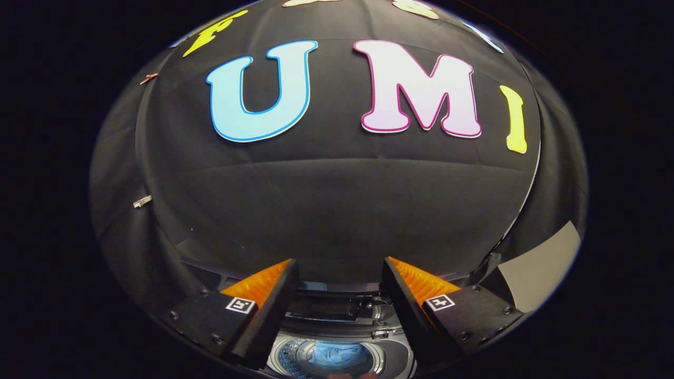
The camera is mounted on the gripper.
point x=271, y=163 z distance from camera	40.3 centimeters
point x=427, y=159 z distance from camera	40.2 centimeters
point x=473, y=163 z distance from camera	40.1 centimeters
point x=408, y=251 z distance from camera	53.5 centimeters
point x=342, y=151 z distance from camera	39.7 centimeters
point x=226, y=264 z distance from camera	59.7 centimeters
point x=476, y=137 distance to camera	36.3 centimeters
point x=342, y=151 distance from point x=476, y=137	40.5 centimeters
